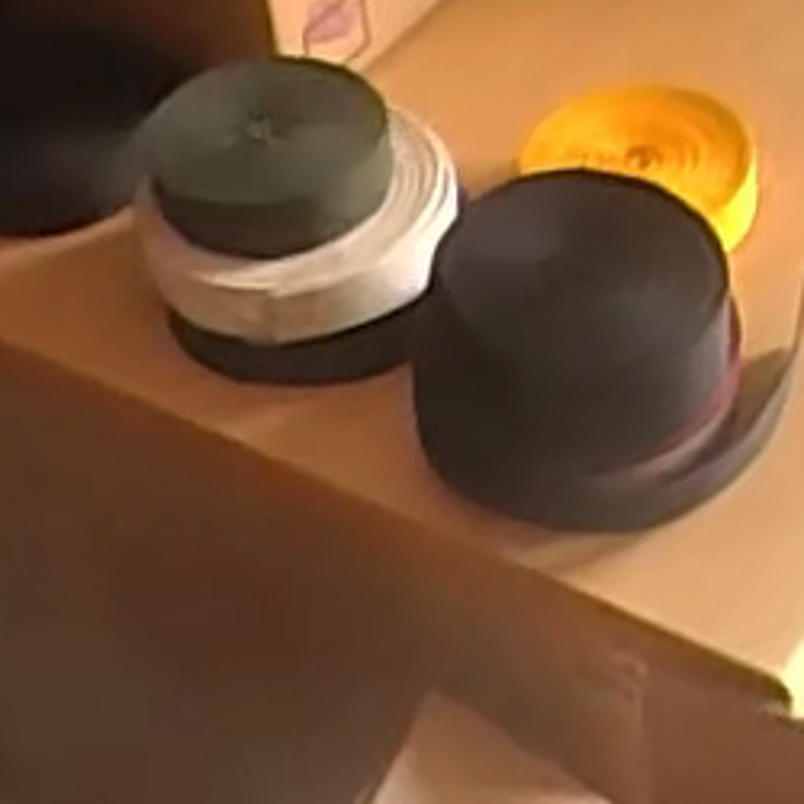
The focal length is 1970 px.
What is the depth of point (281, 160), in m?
0.729
